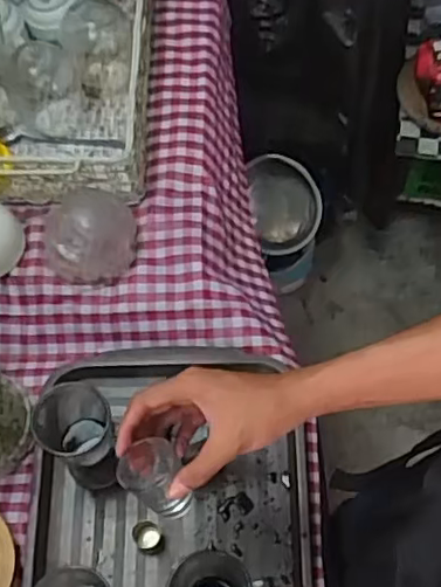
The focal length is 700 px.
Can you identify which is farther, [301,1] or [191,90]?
[301,1]

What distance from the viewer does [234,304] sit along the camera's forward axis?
875mm

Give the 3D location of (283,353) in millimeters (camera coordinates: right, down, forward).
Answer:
(77, 75, 854)

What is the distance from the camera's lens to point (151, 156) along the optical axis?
0.97 m

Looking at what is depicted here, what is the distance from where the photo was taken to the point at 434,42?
146.5cm

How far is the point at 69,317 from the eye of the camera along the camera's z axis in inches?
34.51

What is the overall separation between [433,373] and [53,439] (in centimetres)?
37.2

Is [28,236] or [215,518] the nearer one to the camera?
[215,518]

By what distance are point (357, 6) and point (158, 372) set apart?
0.76 meters

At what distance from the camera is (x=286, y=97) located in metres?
1.41

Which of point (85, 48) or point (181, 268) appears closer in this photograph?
point (181, 268)

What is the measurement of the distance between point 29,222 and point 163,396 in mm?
464

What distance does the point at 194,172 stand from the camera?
96.4 cm

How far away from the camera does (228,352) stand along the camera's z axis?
0.85 meters

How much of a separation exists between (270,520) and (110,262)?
0.37 m

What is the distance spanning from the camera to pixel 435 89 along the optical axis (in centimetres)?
145.7

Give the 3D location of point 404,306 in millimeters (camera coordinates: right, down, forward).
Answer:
(461, 38, 1762)

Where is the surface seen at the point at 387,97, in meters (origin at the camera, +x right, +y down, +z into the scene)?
(0.347, -0.393, 1.522)

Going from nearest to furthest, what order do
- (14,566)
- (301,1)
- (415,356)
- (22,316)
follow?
(415,356) → (14,566) → (22,316) → (301,1)

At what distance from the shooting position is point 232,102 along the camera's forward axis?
1105 mm

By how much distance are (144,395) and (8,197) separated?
0.48 meters

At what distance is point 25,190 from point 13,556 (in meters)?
0.45

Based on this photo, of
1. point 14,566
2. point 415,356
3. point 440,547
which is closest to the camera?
point 440,547
